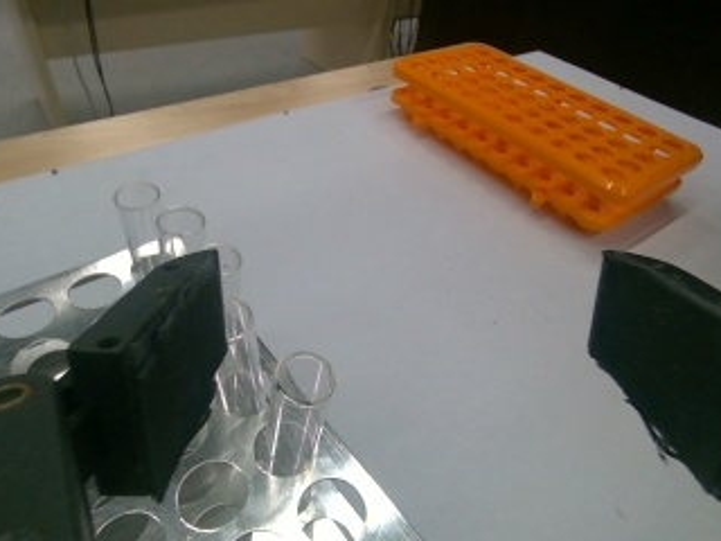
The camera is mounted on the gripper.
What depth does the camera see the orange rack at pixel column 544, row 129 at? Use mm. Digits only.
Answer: 375
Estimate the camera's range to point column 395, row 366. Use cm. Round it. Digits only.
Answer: 26
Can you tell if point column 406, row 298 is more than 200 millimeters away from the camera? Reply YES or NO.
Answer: YES
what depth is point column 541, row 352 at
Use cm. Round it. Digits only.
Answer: 28
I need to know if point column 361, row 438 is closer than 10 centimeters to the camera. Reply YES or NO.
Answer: NO
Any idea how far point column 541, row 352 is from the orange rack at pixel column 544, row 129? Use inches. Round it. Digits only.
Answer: 7
